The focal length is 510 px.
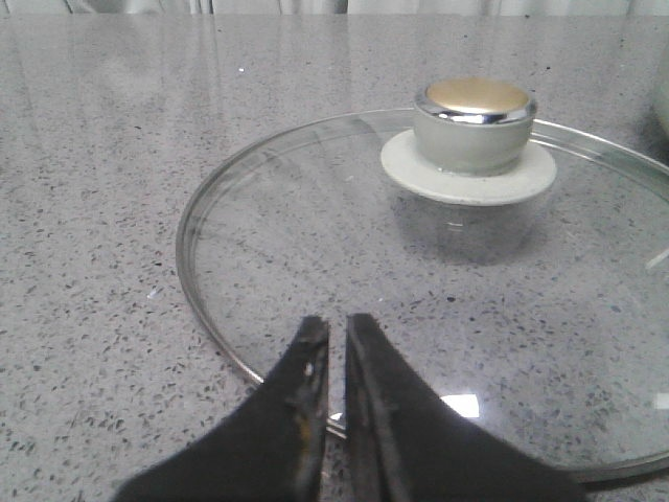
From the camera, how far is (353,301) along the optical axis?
0.20m

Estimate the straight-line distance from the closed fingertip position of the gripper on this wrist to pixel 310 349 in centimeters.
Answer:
2.5

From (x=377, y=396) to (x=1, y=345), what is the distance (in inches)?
6.11

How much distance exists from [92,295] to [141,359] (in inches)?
1.67

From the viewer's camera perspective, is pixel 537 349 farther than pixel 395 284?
No

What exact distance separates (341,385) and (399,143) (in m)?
0.11

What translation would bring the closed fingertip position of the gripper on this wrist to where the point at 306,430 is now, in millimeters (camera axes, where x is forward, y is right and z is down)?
(-48, -3, -7)

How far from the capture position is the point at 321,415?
80 millimetres

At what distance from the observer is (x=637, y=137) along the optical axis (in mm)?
321

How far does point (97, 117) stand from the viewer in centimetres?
34.1

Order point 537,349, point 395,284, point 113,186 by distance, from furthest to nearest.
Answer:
point 113,186, point 395,284, point 537,349

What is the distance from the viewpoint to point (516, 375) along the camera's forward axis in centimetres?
16.7

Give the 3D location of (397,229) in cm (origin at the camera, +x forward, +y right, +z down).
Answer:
(23.5, 2.9, 0.0)

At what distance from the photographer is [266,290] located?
0.20 m

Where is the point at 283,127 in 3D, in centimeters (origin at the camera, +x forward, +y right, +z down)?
(33.3, -3.3, -6.7)

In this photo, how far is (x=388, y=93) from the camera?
0.39 meters

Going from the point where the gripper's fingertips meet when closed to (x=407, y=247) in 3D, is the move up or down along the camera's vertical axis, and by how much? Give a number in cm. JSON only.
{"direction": "up", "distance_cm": 2.6}

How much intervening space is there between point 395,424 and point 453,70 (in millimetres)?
408

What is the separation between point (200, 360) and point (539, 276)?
13.4 cm

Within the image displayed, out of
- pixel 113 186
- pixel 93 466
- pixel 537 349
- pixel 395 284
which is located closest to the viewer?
pixel 93 466

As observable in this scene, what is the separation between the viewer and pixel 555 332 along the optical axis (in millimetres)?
183

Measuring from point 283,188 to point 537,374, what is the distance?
151 mm

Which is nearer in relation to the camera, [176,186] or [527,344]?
[527,344]

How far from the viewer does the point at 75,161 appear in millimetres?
288

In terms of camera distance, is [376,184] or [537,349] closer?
[537,349]

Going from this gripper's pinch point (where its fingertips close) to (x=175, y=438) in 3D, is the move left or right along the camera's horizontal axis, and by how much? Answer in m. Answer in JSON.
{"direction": "left", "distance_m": 0.045}

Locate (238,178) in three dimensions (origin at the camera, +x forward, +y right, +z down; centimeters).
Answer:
(27.4, -5.1, -2.8)
